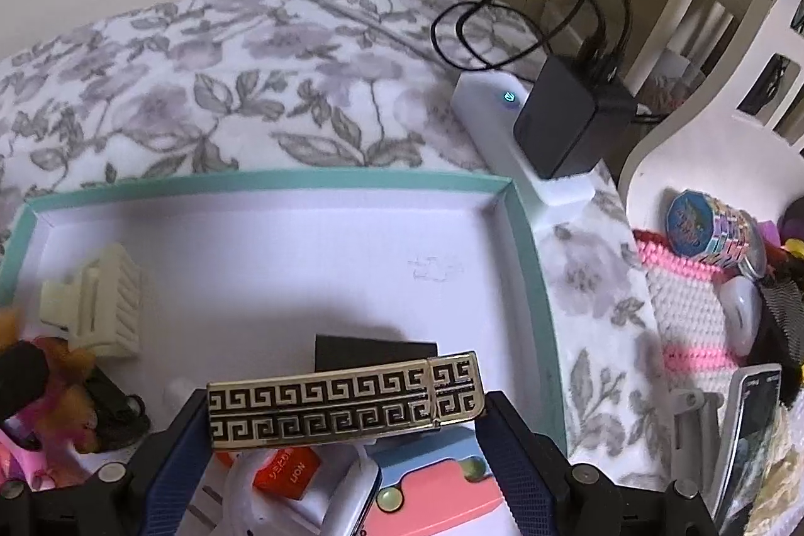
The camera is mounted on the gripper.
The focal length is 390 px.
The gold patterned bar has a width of 1.9 centimeters.
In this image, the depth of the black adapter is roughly 15.3 centimeters.
